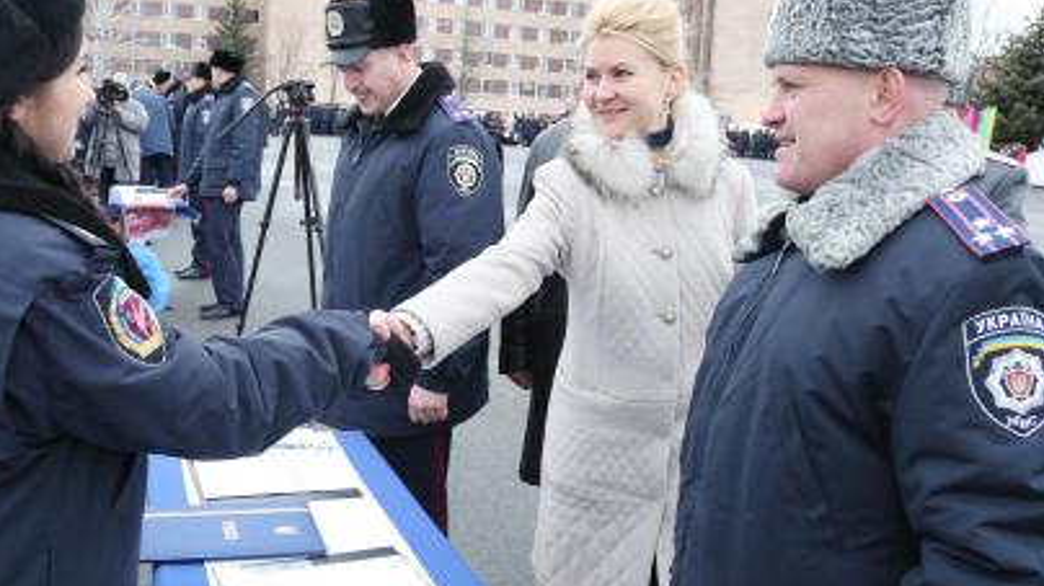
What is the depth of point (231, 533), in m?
2.133
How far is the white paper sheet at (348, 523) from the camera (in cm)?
221.9
